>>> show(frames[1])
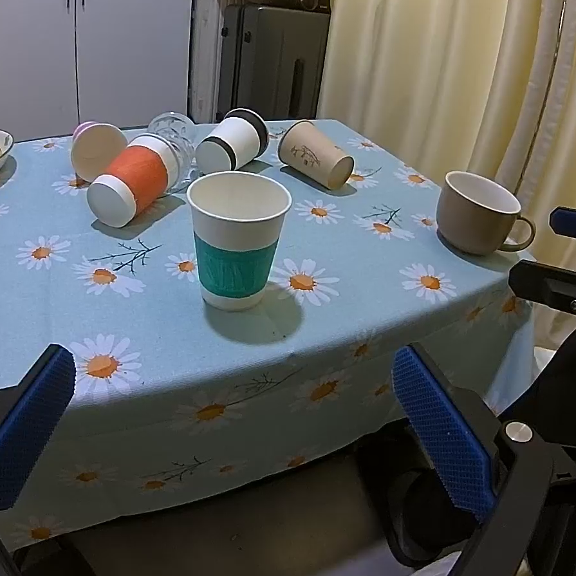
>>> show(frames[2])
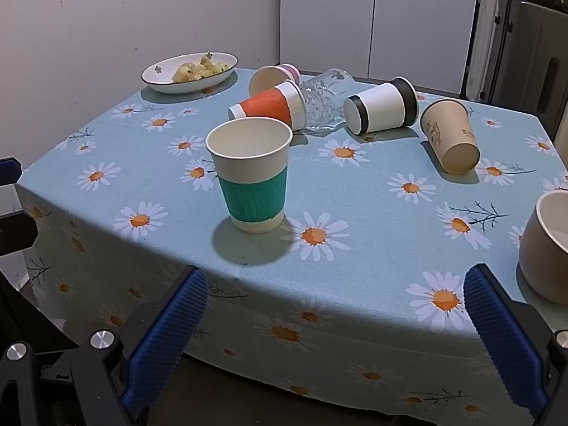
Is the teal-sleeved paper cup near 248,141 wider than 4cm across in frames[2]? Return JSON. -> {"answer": true}
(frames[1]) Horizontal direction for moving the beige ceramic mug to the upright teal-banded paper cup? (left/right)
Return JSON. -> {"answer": "left"}
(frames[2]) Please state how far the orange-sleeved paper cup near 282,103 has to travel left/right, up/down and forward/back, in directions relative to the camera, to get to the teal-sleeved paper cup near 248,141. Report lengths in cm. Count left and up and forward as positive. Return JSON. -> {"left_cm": 1.5, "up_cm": -6.1, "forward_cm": -11.4}
